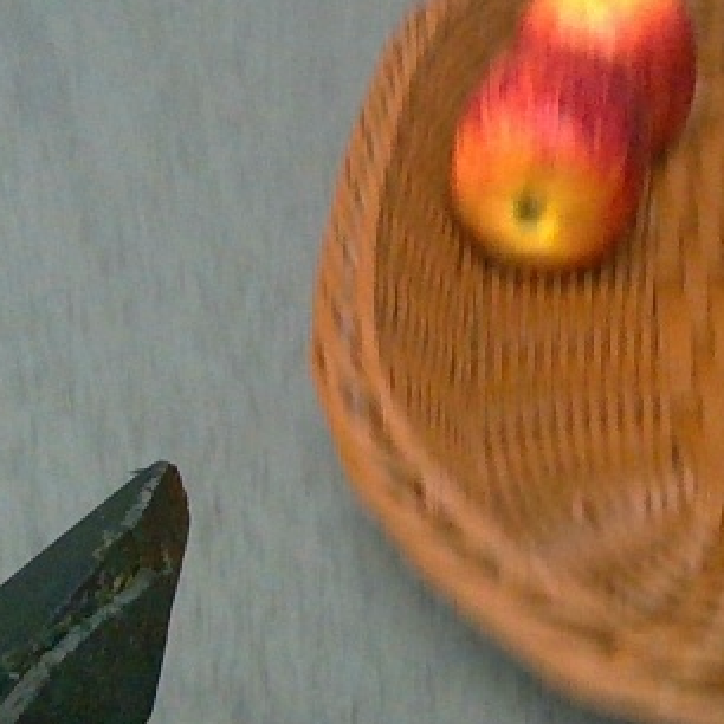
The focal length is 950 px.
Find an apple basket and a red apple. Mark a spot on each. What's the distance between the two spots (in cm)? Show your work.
Apple basket: pixel (684, 464), depth ≈ 26.6 cm
Red apple: pixel (547, 145), depth ≈ 28.3 cm
Offset across the image ≈ 10.0 cm
Depth offset = 28.3 − 26.6 = 1.7 cm
Distance = √(offset across the image² + depth offset²) = √(10.0² + 1.7²) = 10.1 cm
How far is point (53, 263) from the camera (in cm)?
34.1
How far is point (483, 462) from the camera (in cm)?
26.2
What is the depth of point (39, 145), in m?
0.40
